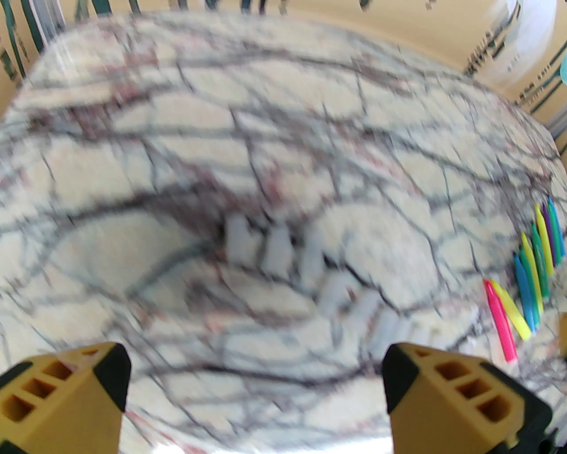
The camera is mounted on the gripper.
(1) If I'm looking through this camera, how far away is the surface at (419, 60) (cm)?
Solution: About 36.6 centimetres from the camera.
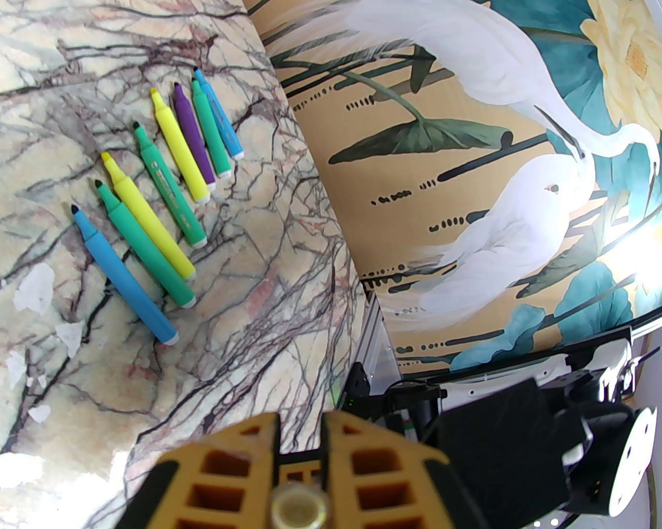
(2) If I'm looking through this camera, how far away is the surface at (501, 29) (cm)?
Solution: About 43.3 centimetres from the camera.
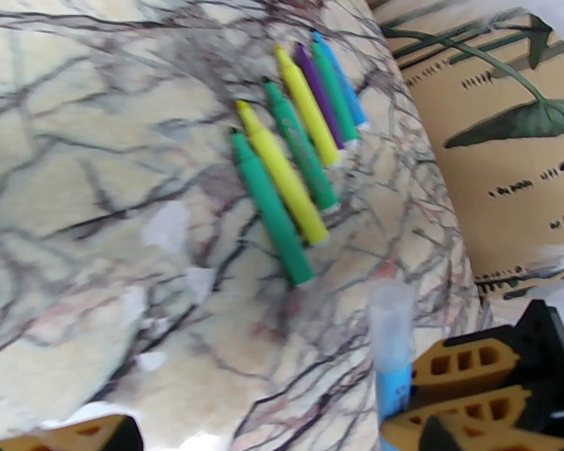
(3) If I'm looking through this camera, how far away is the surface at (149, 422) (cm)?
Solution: About 18.6 centimetres from the camera.
